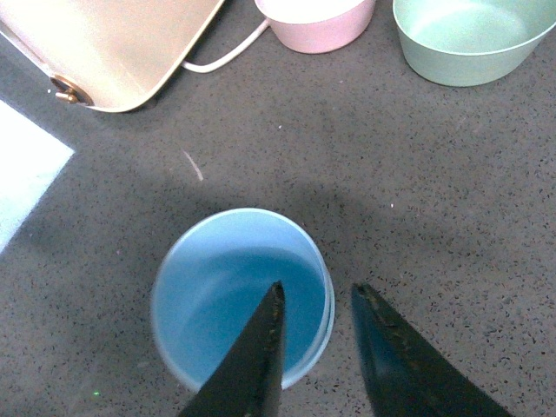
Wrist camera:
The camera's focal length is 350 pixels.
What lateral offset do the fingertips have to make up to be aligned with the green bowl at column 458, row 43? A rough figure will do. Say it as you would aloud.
six inches right

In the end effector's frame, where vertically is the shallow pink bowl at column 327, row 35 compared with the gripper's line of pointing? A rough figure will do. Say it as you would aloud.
two inches up

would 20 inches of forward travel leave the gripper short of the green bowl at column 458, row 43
no

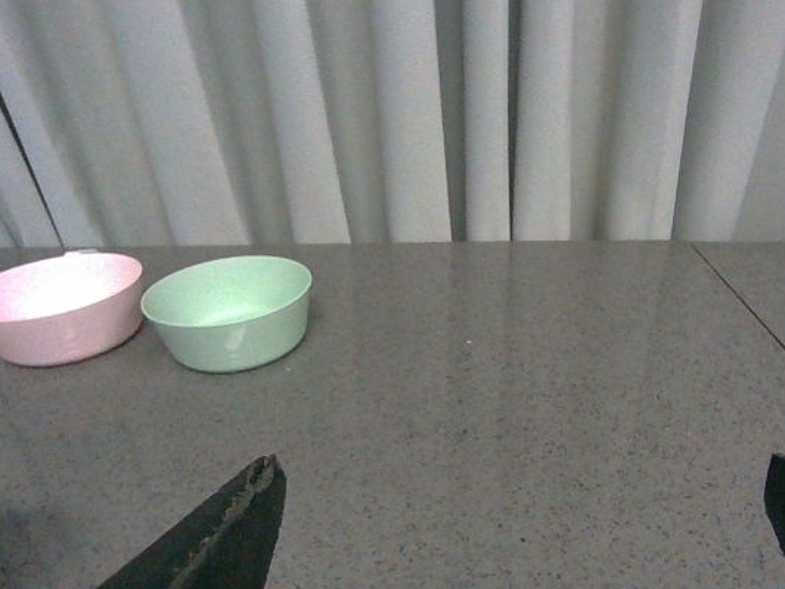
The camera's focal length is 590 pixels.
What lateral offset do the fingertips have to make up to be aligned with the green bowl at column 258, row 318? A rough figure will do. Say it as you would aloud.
six inches left

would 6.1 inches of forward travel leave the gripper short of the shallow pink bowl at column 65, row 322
yes

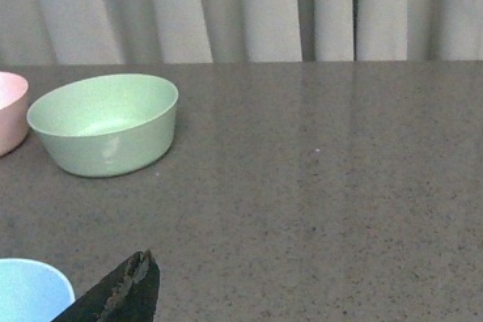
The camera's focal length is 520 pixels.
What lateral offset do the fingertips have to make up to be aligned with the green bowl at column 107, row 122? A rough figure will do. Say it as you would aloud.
eight inches left

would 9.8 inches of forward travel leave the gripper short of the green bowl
yes

